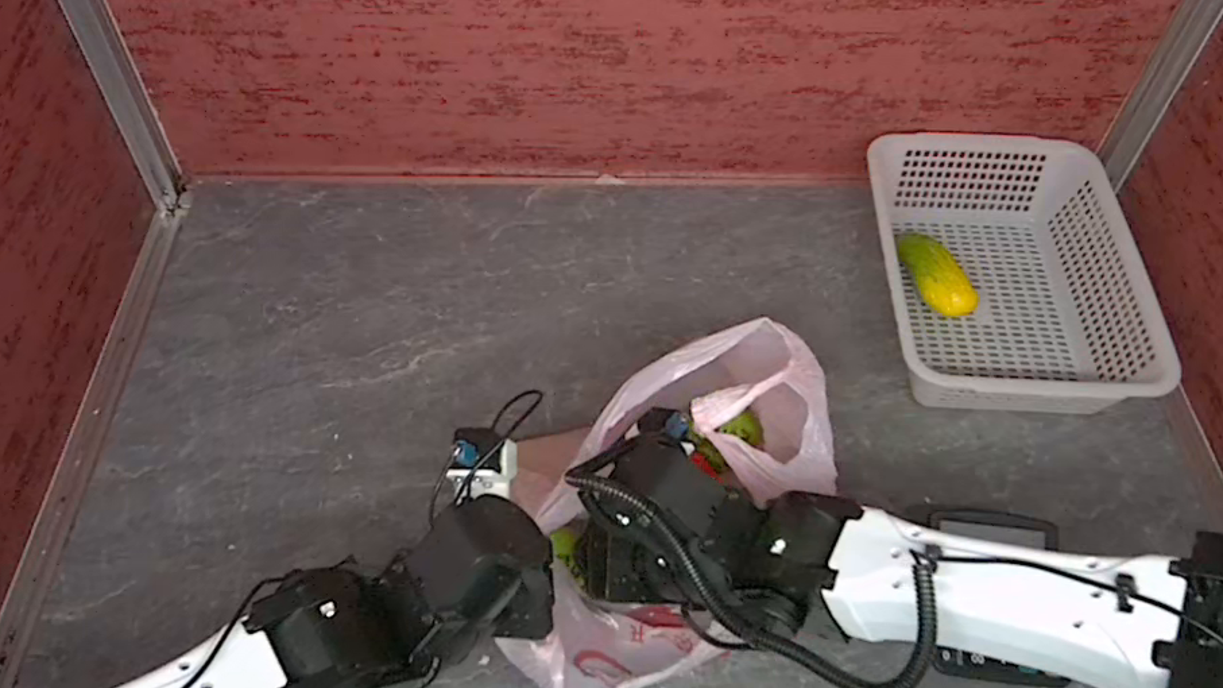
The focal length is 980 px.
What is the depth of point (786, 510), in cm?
61.4
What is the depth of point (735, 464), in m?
0.781
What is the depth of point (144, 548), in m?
0.929
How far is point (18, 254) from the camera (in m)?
0.958
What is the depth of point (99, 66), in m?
1.105
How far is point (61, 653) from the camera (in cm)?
86.5
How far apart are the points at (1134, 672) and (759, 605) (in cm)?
20.1
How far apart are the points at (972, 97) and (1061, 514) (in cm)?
50.0
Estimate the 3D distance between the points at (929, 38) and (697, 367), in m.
0.548
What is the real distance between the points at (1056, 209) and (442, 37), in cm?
75.2
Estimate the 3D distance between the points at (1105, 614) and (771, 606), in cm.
18.1
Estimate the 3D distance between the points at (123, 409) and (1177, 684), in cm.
96.4
